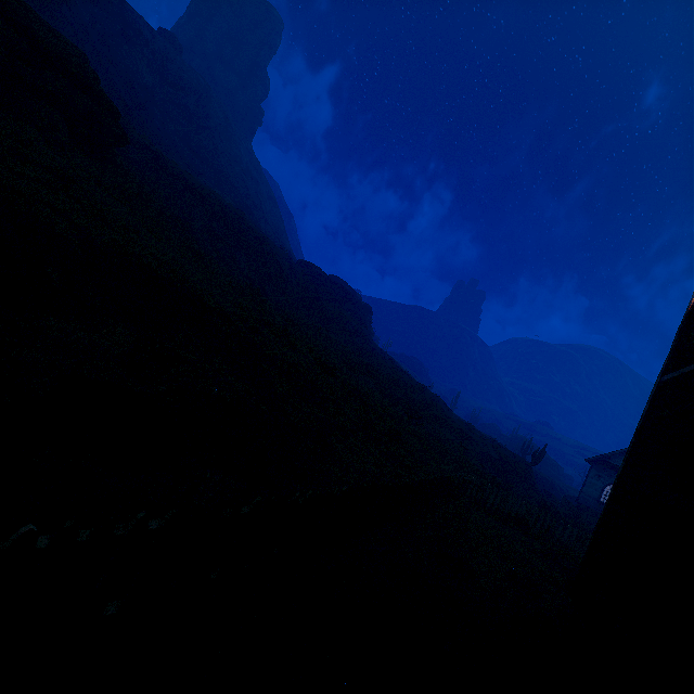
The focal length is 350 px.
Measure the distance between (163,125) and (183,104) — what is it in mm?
7305

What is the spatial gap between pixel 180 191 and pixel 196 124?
27.0 meters

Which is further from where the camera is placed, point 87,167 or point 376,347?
point 376,347

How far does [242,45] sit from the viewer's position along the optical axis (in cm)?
5981

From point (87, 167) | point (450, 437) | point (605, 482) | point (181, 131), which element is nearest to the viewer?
point (87, 167)

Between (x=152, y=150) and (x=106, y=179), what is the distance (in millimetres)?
16402

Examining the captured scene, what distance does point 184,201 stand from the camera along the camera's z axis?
24.7 metres

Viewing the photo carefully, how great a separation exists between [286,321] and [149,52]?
3817 centimetres

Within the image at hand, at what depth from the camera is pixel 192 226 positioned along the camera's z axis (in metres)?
23.0

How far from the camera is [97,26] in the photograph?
101 ft

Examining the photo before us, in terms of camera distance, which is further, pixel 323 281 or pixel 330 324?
pixel 323 281

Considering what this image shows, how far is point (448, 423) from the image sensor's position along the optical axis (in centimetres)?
2903

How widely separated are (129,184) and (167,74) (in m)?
37.5

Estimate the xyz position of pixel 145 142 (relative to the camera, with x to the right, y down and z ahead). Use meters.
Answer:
(-14.98, -15.22, 25.84)

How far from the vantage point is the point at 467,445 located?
2531 cm

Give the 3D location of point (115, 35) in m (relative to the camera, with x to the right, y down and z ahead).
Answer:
(-21.73, -29.26, 32.56)

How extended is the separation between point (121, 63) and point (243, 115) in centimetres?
3347

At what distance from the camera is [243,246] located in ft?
95.0

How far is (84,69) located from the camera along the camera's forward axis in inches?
515

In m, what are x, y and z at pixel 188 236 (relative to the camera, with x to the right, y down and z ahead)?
(-9.61, -6.66, 20.98)

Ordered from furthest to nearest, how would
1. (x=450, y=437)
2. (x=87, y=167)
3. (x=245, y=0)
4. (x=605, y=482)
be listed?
1. (x=245, y=0)
2. (x=605, y=482)
3. (x=450, y=437)
4. (x=87, y=167)

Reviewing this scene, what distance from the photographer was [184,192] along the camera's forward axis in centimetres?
2559

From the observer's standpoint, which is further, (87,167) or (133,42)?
(133,42)
